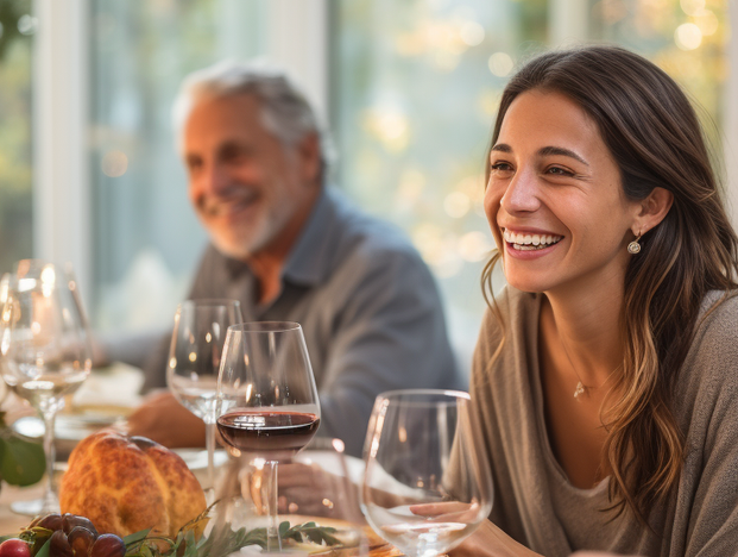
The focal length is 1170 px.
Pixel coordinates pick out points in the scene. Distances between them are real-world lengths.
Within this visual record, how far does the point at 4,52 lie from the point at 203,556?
11.5 feet

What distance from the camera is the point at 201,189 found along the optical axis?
3.33 metres

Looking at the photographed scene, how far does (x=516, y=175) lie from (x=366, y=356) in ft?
3.82

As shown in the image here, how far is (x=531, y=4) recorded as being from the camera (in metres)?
4.12

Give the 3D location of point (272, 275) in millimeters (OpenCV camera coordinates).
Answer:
(-268, -7, 3283)

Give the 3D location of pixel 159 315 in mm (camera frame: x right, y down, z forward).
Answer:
(-954, 173, 5390)

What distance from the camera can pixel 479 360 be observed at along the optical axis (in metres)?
1.88

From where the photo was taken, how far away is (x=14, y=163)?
525 centimetres

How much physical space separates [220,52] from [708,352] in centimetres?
415

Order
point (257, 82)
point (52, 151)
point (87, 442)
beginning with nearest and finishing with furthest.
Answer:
point (87, 442), point (257, 82), point (52, 151)

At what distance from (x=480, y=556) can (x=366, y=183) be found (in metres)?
3.79

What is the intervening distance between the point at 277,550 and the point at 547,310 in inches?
42.6

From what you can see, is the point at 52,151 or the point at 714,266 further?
the point at 52,151

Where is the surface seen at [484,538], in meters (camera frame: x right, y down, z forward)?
(0.13, 0.28, 1.25)

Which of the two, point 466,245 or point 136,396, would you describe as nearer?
point 136,396

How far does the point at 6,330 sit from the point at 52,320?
0.20ft

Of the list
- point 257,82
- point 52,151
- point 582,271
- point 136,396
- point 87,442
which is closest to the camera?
point 87,442

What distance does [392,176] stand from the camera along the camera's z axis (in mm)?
4779

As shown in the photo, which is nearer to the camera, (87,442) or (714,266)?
(87,442)

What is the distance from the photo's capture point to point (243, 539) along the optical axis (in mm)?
802

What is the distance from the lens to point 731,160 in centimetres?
293

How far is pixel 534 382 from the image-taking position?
1766 mm

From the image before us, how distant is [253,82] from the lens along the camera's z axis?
10.8ft
